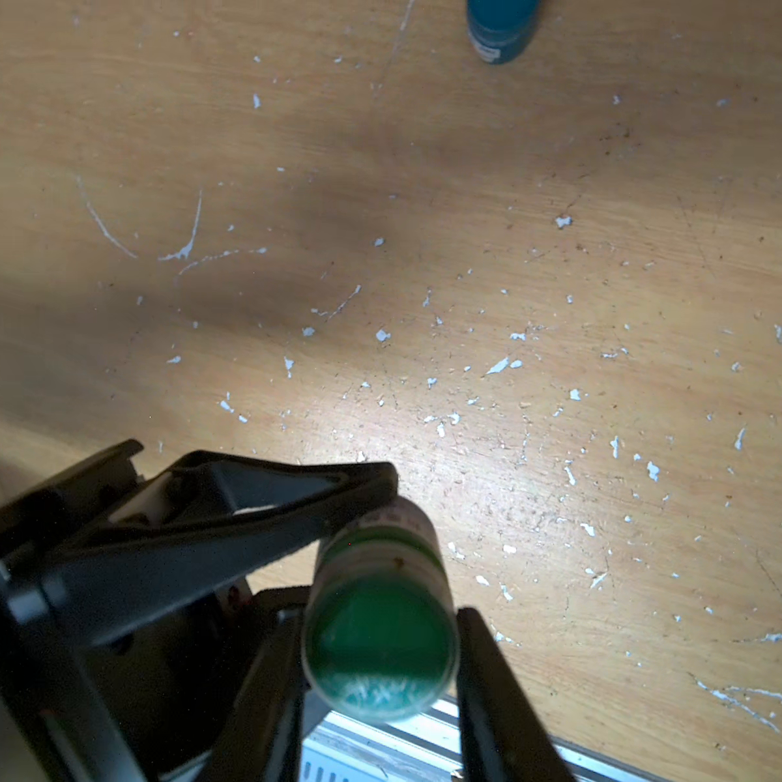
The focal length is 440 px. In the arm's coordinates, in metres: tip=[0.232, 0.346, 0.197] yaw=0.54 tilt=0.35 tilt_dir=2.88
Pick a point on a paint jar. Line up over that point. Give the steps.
Paint jar: at (381, 625)
Where the gripper would land: (368, 637)
Error right in the image ≈ 0.005 m
Error up in the image ≈ 0.011 m
Image right, in the arm's axes = (cos(yaw), sin(yaw)) = (cos(0.54), sin(0.54)) = (0.858, 0.514)
Image up, in the arm's axes = (-sin(yaw), cos(yaw)) = (-0.514, 0.858)
Move = error right * image right + error up * image up = 0.005 * (0.858, 0.514) + 0.011 * (-0.514, 0.858) = (-0.001, 0.012) m
Target = tip + move = (0.232, 0.346) + (-0.001, 0.012) = (0.231, 0.358) m
Distance to move = sqrt((-0.001)^2 + 0.012^2) = 0.012 m
Lined up to begin with (within 0.02 m)? 0.012 < 0.02, so yes
